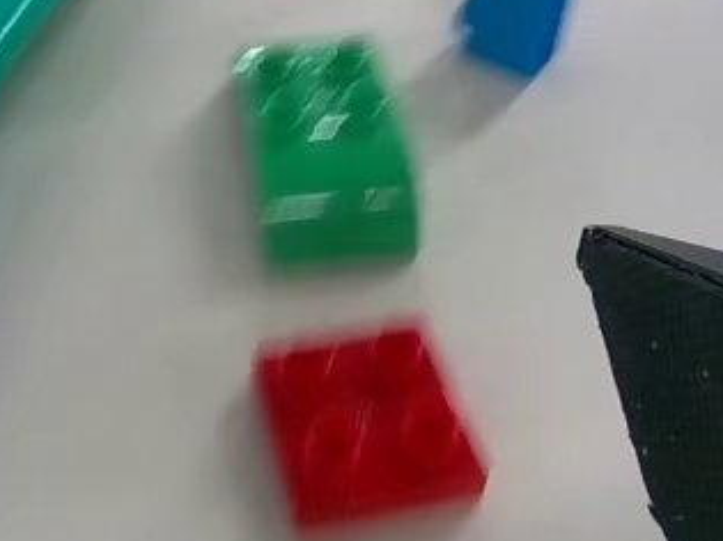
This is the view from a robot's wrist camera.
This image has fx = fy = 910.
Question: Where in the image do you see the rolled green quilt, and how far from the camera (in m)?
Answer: not in this picture

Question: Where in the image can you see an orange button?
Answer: not in view

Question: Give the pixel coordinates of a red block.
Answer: <368, 425>

